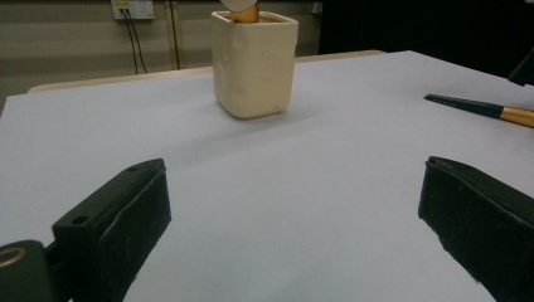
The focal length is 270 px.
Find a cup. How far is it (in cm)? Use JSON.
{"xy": [252, 49], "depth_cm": 28.0}
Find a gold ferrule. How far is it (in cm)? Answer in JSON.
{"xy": [518, 116], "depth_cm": 36.3}
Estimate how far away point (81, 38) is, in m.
1.159
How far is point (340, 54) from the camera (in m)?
0.697
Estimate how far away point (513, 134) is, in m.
0.344
